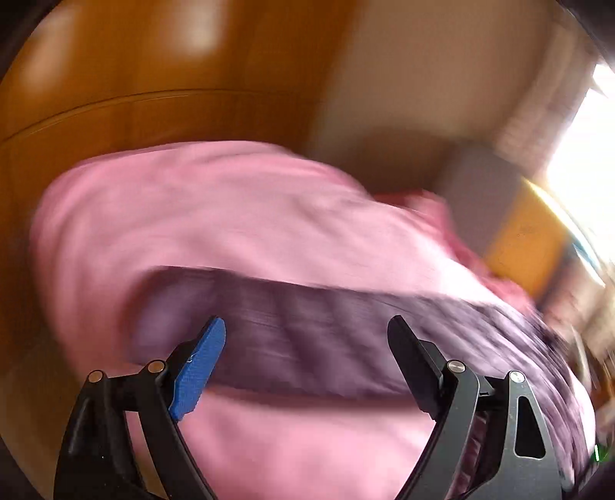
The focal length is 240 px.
Seen from the camera, the point at <371, 257> lies at a depth of 36.9 centimeters.
Seen from the camera, the point at <486, 240> lies at a depth of 82.9 centimeters.
Seen from the camera, the point at <371, 218> lies at a depth of 46.5 centimeters.
Seen from the camera, the point at <426, 375> lies at a depth of 7.2 centimeters.
Seen from the camera, the point at <223, 192> lies at a depth of 37.7 centimeters.
Seen from the camera, the point at <265, 432> lies at a depth of 14.5 centimeters.
